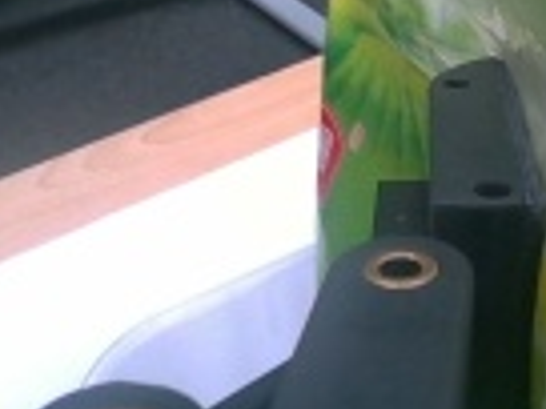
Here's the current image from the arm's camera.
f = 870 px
What distance separates point (299, 10) from the camera? Answer: 70.3 in
Tell me if point (30, 6) is beyond 40 in from the camera. (Y/N) Answer: Y
Camera-to-point (174, 298) range? Answer: 12.2 in
